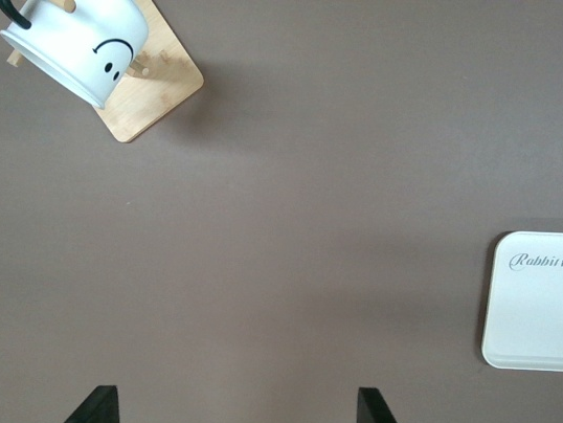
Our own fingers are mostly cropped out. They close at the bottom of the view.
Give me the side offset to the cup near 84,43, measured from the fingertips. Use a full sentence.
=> The lateral offset of the cup near 84,43 from the gripper fingertips is 0.13m to the left.
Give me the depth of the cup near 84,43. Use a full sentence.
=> The range from the camera to the cup near 84,43 is 0.32m.
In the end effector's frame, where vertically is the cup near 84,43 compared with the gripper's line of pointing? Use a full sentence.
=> The gripper's vertical error to the cup near 84,43, expressed in its own frame, is 0.22m up.
